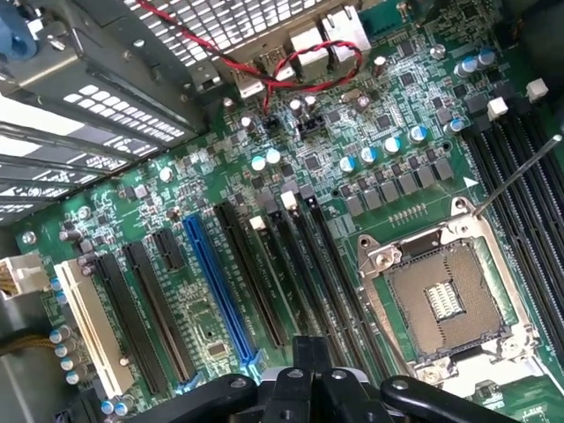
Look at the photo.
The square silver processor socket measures 3.1in across.
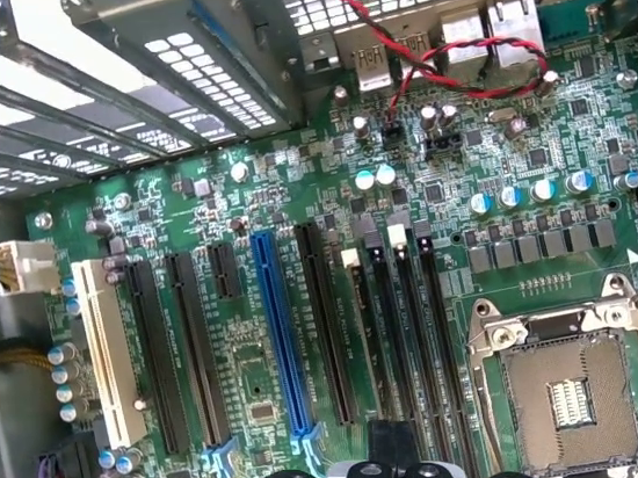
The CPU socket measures 1.9in across.
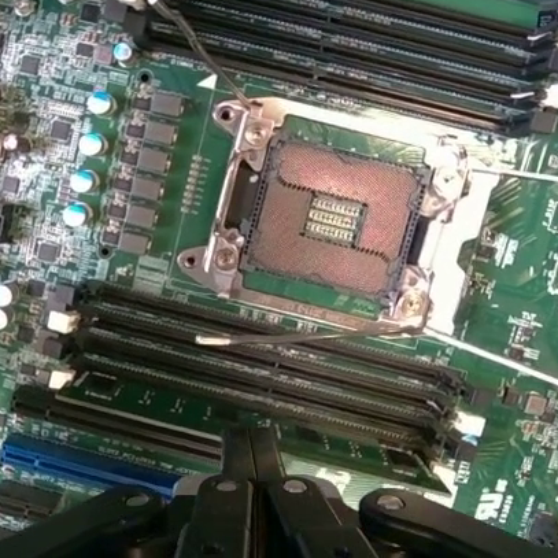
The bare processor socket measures 3.4in across.
